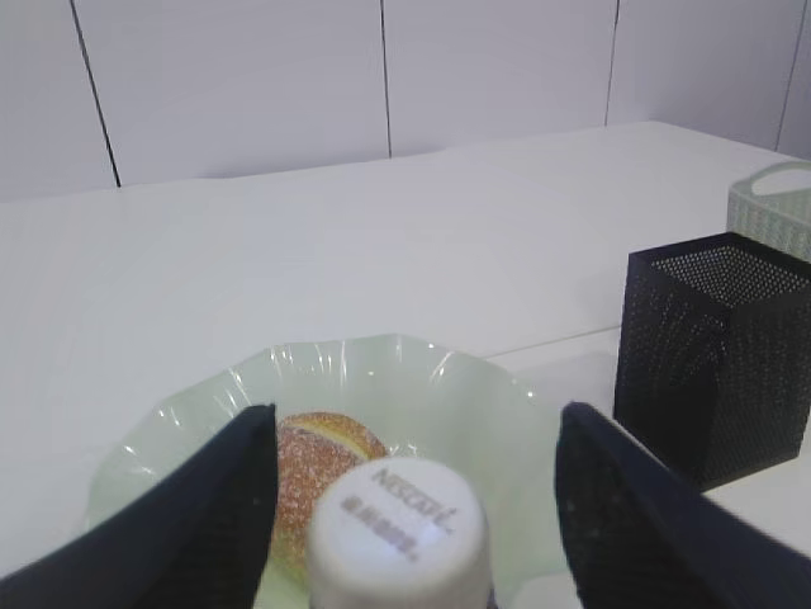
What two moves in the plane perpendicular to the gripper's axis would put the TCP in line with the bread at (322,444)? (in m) Left by 0.041 m; down by 0.094 m.
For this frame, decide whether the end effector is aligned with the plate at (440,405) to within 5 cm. No.
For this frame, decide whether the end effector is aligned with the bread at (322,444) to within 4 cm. No.
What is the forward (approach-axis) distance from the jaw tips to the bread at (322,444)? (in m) Approximately 0.133 m.
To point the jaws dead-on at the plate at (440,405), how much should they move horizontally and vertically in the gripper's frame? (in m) Right by 0.015 m; down by 0.116 m.
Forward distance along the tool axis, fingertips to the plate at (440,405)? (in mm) Approximately 200 mm.
